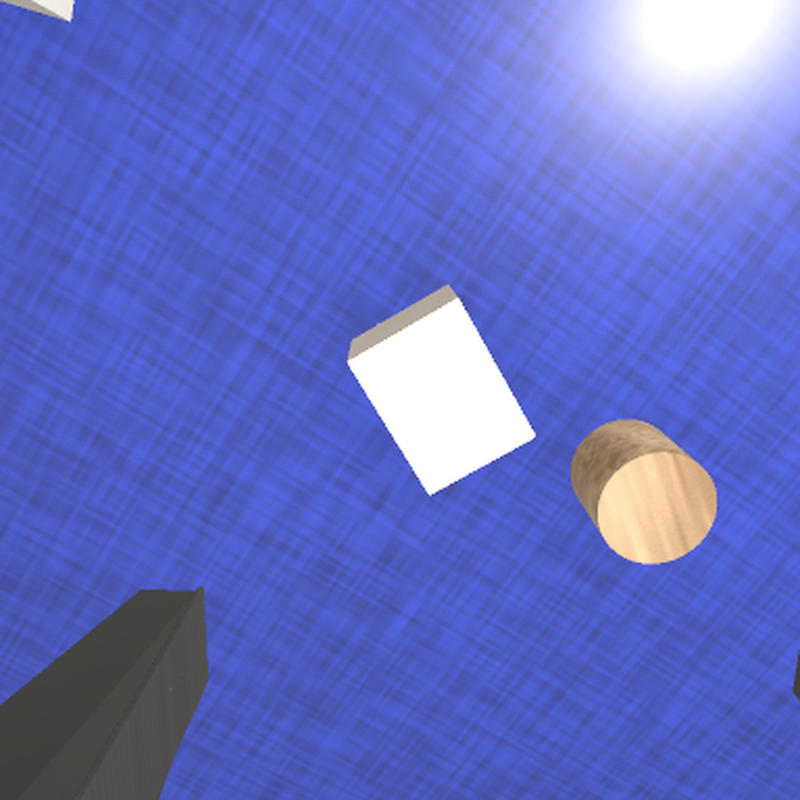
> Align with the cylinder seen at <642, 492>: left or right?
Right
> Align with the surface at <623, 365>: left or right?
Right
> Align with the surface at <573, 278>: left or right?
Right
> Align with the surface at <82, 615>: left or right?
Left
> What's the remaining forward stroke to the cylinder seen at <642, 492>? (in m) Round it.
0.13 meters
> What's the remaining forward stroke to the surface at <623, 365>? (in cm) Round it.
16 centimeters
